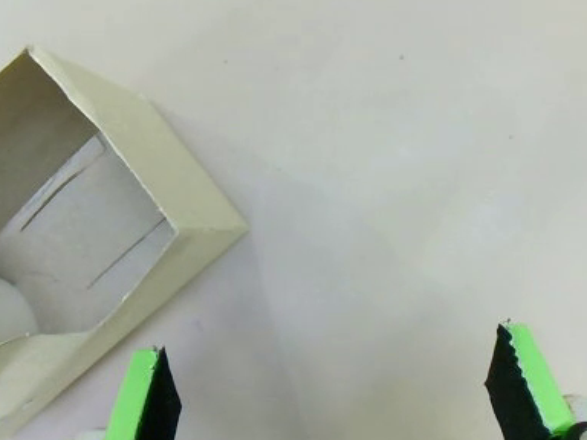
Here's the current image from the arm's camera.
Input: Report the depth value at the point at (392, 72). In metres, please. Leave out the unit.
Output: 0.237
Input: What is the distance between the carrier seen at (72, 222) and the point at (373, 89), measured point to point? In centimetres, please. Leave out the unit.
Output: 15.6
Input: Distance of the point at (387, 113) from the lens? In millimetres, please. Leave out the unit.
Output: 237
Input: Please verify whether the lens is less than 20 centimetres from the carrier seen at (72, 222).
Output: No.
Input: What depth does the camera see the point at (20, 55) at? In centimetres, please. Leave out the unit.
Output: 16.5
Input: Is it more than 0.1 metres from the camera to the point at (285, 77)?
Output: Yes.
